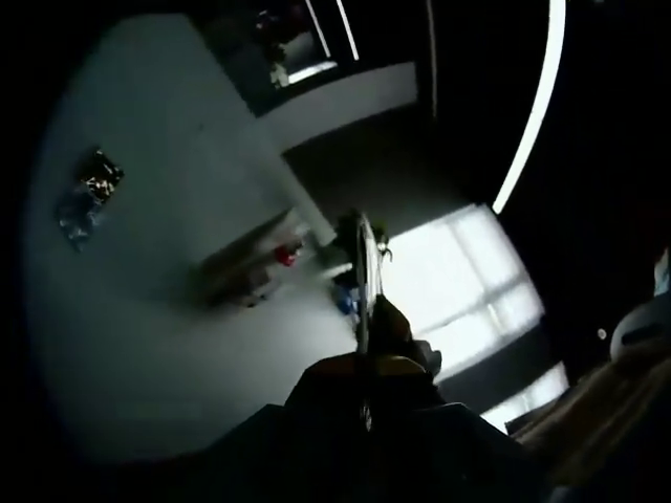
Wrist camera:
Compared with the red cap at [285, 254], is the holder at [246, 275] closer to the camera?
Yes
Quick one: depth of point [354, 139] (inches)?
~124.8 inches
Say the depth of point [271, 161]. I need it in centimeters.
~86.2 centimeters
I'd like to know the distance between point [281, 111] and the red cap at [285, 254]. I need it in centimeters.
~264.4 centimeters
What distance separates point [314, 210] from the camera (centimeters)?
~143.3 centimeters
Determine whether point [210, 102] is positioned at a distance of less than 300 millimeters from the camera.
No
